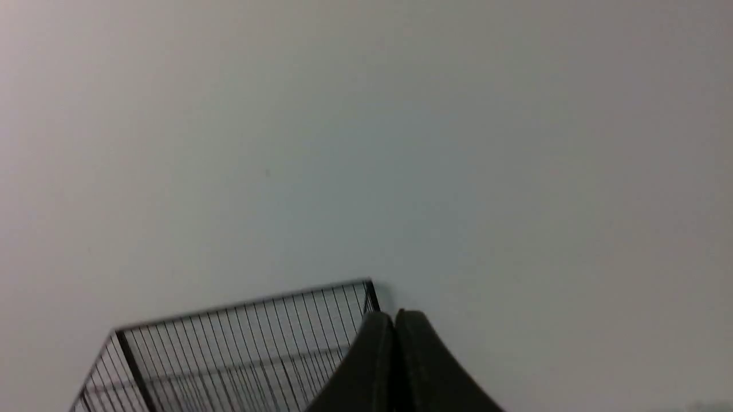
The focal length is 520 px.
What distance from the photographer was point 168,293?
0.672m

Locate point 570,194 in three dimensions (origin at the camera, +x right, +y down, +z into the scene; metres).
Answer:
(0.201, -0.021, 0.541)

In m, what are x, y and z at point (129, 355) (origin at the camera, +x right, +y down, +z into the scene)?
(-0.337, 0.190, 0.709)

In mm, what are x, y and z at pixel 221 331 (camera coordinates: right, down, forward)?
(-202, 150, 673)

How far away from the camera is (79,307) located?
2.316 feet

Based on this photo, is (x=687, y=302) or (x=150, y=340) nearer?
(x=687, y=302)

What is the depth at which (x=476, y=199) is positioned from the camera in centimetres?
56.2

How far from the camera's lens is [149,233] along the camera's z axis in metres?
0.653

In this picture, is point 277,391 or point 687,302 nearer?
point 687,302

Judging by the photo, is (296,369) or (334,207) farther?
(296,369)

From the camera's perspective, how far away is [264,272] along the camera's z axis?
63.7cm

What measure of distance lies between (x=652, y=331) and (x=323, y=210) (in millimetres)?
383

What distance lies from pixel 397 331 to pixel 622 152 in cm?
49.0

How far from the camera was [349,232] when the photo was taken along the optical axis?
0.601 metres

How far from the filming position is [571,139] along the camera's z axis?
528mm

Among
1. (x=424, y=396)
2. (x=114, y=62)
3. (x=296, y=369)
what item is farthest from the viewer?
(x=296, y=369)

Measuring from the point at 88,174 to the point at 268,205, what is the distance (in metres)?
0.235

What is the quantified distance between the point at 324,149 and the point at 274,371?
0.302 metres

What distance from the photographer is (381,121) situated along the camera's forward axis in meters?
0.561

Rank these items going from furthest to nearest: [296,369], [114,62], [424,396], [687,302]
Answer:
1. [296,369]
2. [114,62]
3. [687,302]
4. [424,396]

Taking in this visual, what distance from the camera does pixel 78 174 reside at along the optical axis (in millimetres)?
649

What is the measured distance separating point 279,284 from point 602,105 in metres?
0.412
